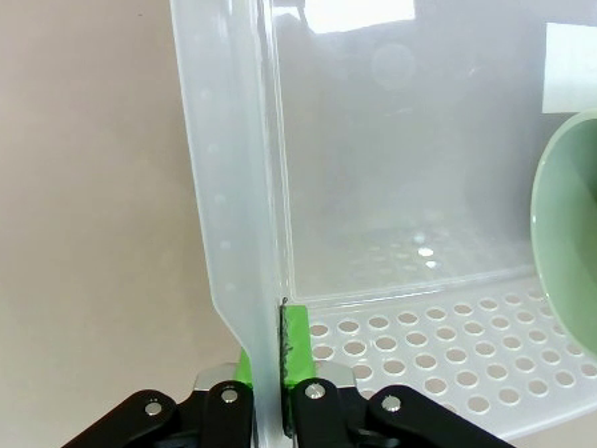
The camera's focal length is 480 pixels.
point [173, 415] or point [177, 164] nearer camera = Point [173, 415]
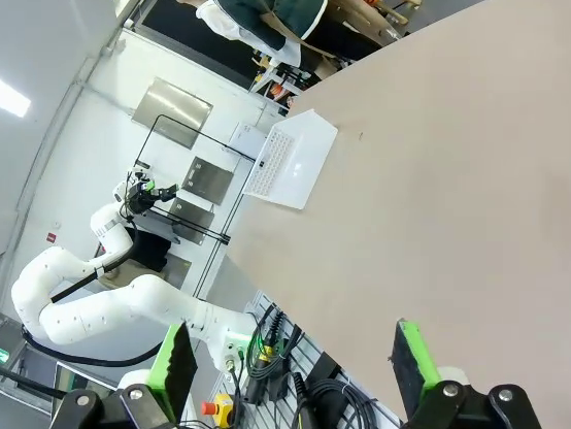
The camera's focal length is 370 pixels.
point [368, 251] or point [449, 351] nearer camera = Point [449, 351]
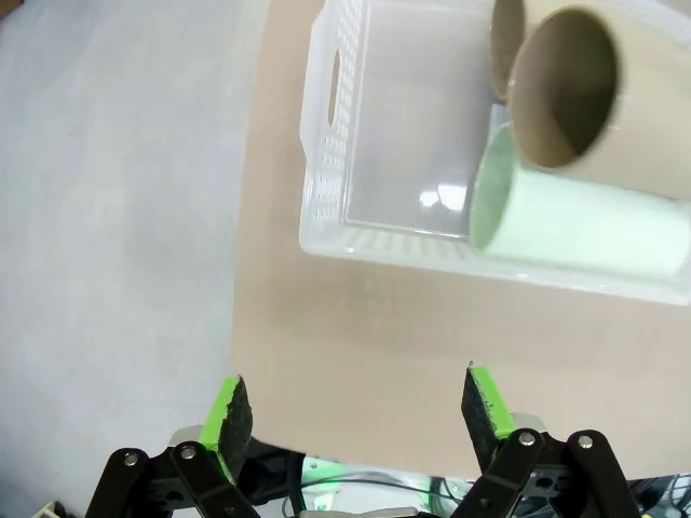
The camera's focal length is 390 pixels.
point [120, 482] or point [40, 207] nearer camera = Point [120, 482]
